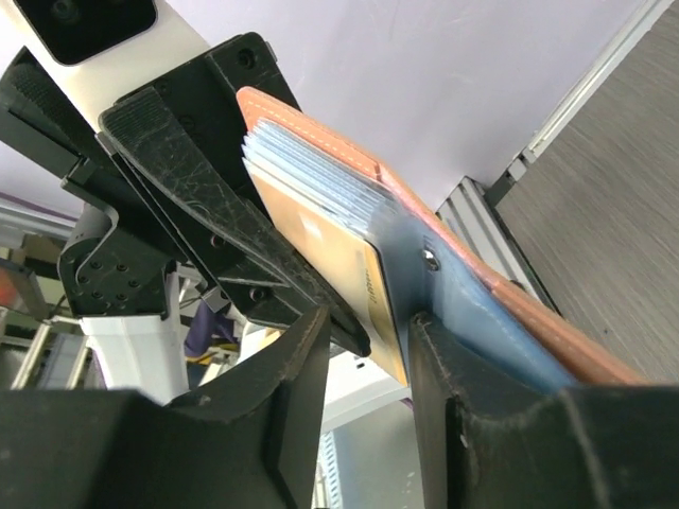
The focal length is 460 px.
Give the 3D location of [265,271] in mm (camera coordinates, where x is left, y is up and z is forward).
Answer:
(28, -7, 182)

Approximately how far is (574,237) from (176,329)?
40.2 centimetres

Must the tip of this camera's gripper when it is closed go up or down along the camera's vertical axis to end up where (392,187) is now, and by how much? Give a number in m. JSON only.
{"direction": "up", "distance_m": 0.036}

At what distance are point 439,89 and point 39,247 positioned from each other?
561 mm

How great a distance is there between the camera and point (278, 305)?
7.68 inches

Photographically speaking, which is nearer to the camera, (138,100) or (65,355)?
(138,100)

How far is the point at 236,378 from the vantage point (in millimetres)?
89

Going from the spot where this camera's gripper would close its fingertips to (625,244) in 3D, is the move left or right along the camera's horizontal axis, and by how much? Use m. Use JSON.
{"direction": "right", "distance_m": 0.267}

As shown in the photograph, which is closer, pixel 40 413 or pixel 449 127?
pixel 40 413

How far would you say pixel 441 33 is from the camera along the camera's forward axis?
0.541 m

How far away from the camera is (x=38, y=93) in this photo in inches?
8.92

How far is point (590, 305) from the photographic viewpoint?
0.435 m

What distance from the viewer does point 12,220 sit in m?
0.613

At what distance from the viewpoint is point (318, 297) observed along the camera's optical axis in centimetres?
15.3

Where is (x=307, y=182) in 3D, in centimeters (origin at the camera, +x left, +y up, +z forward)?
(0.8, 1.9, 12.4)

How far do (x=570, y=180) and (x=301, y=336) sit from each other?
486 millimetres

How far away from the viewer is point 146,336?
320 millimetres

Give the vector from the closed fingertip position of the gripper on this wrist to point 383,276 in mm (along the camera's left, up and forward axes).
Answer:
(-3, 14, -29)

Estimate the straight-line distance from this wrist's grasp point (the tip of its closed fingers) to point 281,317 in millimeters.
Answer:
55

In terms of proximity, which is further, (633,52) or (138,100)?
(633,52)

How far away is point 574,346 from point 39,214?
0.688 metres

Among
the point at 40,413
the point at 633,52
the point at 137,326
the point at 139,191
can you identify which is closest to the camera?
the point at 40,413

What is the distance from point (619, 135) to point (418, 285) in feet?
1.492

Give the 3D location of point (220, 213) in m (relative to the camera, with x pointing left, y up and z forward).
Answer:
(0.041, 0.014, 0.161)

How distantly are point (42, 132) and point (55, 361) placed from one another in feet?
13.475

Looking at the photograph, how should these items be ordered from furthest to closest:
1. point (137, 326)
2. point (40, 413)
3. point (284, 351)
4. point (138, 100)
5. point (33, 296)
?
point (33, 296) → point (137, 326) → point (138, 100) → point (284, 351) → point (40, 413)

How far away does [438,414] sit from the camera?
0.062 m
